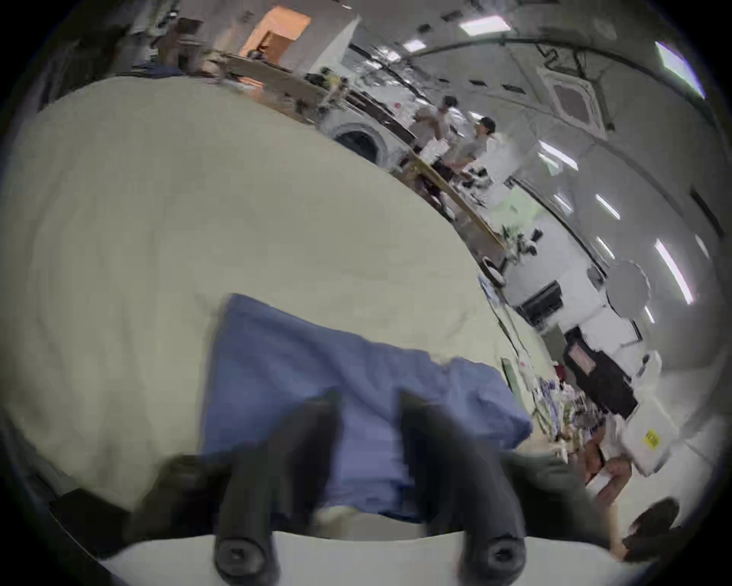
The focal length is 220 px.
For this image, determine the depth of the spot at (524, 372). -> 56.5 centimetres.
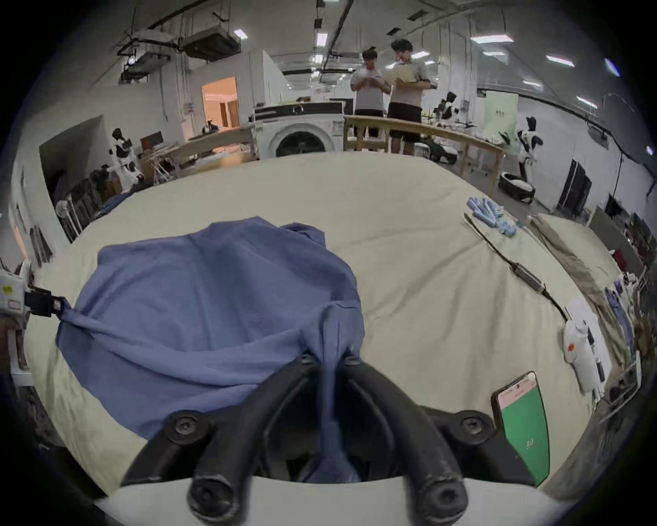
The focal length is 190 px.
For this image, determine the depth of the spot at (341, 146). -> 118.5 centimetres.
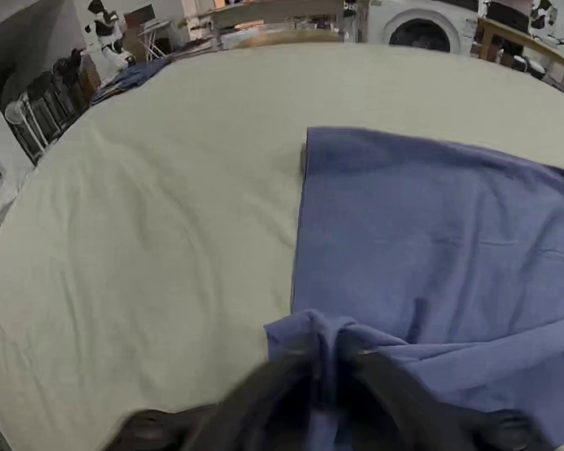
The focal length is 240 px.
For this image, determine the depth of the spot at (125, 255). -> 21.6 centimetres.
